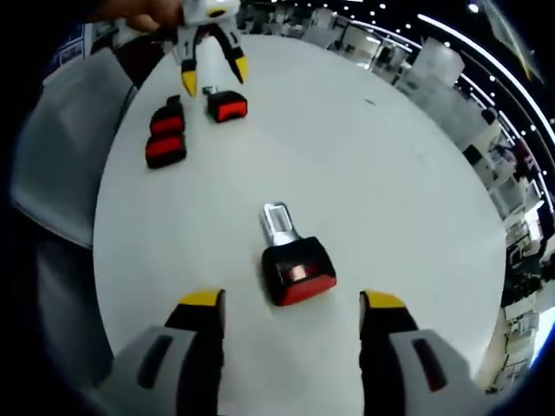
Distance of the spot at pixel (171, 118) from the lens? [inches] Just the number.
7.1
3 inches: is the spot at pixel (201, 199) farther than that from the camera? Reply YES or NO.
YES
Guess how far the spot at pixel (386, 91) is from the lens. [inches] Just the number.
23.4
